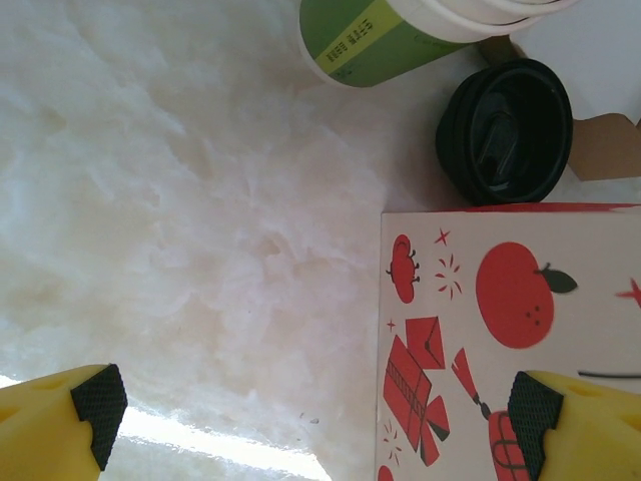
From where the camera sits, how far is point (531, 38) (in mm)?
254

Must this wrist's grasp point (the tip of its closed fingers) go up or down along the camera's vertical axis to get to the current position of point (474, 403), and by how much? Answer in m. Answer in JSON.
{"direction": "down", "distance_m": 0.036}

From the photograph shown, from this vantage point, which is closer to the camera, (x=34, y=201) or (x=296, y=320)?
(x=34, y=201)

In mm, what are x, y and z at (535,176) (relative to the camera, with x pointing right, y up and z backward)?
(143, 43, -253)

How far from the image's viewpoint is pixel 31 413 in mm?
68

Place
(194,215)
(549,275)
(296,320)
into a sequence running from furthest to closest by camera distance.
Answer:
(296,320) > (194,215) > (549,275)

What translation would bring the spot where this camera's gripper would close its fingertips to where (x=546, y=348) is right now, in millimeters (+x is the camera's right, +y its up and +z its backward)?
(81, -3, -44)

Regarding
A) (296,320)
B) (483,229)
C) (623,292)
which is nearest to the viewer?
(623,292)

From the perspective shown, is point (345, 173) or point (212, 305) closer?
point (212, 305)

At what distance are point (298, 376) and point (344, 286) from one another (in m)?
0.060

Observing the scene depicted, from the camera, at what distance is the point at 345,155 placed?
23.5 centimetres

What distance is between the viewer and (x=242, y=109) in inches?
8.36

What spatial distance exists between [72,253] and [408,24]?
0.177 m

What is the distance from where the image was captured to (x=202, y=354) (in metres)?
0.212

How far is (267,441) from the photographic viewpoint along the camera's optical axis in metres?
0.228

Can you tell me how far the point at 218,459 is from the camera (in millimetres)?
218

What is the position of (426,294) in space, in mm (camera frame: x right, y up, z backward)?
(58, -26, -203)

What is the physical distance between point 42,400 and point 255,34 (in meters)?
0.201

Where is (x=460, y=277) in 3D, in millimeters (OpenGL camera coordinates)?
(66, -15, -178)

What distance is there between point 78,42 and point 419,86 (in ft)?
0.625

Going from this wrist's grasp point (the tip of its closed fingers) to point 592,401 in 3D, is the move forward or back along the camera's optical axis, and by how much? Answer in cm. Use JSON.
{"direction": "back", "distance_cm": 1.9}

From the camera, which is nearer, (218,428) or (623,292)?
(623,292)

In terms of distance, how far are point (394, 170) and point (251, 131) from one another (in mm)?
92

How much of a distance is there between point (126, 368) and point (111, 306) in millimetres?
33

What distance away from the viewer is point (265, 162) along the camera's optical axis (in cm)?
21.9

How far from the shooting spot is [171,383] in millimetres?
207

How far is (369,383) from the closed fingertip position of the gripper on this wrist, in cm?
16.9
